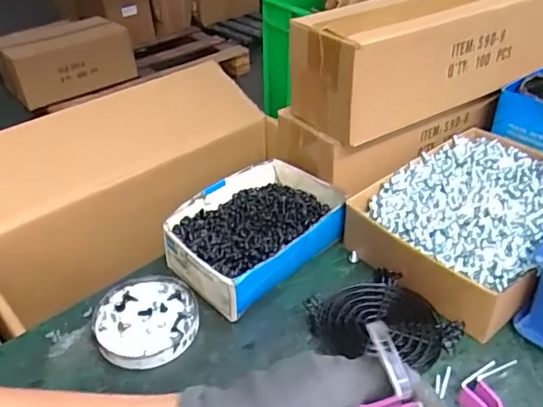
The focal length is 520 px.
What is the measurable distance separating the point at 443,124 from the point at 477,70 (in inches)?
2.66

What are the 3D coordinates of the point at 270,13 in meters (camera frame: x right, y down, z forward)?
(-0.002, -0.383, 1.044)

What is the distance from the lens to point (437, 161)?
0.540 m

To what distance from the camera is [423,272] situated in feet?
1.450

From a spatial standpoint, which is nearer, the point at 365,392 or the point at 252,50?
the point at 365,392

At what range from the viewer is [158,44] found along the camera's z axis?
263.0 centimetres

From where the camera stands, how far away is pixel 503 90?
1.871 ft

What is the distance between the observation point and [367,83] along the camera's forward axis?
1.508 feet

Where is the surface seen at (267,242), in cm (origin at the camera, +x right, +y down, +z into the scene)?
(-0.4, 3.8, 49.8)

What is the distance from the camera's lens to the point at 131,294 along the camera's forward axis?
465mm

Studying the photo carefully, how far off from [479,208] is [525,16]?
8.83 inches

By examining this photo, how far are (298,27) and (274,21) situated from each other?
1.979 ft

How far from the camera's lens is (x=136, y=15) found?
2.629 meters

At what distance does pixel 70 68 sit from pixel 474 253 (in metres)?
2.048

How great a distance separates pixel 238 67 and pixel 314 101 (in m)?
2.170

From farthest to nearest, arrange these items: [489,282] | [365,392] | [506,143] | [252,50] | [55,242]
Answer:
[252,50] → [55,242] → [506,143] → [489,282] → [365,392]

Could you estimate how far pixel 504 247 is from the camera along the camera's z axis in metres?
0.424

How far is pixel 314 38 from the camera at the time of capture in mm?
468

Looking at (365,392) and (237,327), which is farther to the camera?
(237,327)

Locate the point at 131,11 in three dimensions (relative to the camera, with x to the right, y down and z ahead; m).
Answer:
(-0.709, -0.972, 2.632)

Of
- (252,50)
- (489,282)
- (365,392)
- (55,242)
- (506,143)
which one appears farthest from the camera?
(252,50)

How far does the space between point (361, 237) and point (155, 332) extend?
8.05 inches

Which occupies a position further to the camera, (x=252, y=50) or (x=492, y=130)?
(x=252, y=50)
